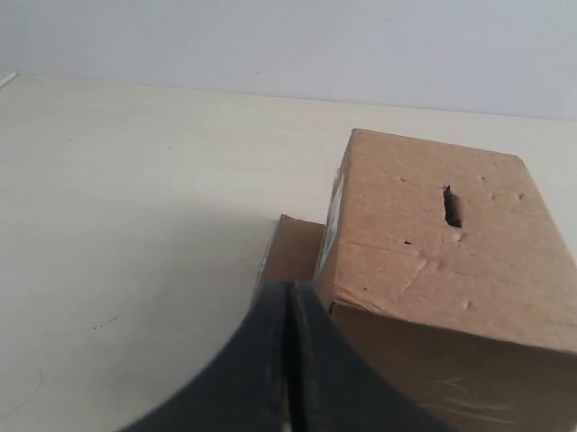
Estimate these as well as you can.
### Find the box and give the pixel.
column 433, row 244

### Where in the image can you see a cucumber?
Not in this picture

